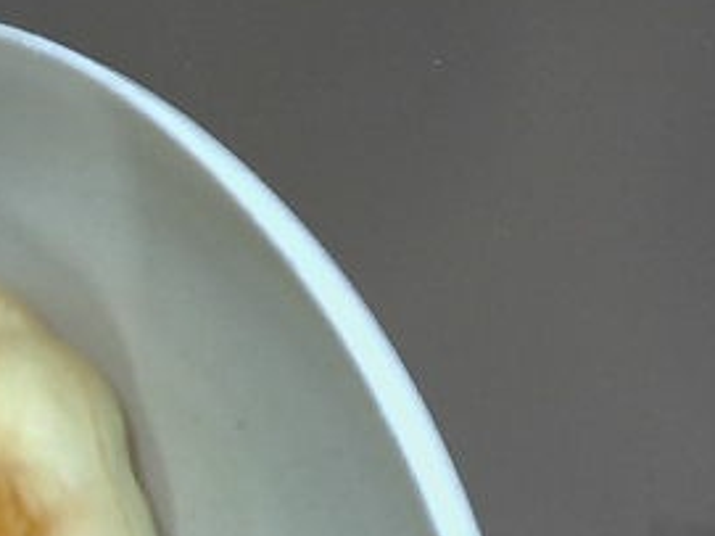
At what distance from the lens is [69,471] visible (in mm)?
189

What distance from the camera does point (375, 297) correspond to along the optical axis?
0.449 m

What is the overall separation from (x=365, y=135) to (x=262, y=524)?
10.51 inches

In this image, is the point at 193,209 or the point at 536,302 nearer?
the point at 193,209

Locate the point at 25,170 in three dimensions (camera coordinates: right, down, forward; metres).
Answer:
(-0.051, -0.015, 0.190)

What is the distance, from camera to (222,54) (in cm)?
45.8

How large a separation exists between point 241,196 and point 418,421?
0.125ft

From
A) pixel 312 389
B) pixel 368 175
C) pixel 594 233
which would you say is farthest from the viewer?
pixel 368 175

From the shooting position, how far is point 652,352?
40.6 centimetres

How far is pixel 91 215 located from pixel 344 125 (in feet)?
0.852

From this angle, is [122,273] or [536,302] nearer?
[122,273]

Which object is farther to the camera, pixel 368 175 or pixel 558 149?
pixel 368 175

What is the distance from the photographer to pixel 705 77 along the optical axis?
380 mm

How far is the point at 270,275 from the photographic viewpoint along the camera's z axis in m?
0.170

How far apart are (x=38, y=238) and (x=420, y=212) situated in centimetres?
25.1

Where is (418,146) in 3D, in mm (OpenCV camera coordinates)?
(21, -43, 429)

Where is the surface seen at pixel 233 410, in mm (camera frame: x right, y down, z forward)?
(-18, 21, 184)

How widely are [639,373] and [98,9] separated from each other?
24.9 cm

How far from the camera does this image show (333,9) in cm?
43.4

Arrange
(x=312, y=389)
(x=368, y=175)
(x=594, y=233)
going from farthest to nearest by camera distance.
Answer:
(x=368, y=175), (x=594, y=233), (x=312, y=389)

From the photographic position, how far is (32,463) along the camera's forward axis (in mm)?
188

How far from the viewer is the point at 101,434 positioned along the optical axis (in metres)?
0.192
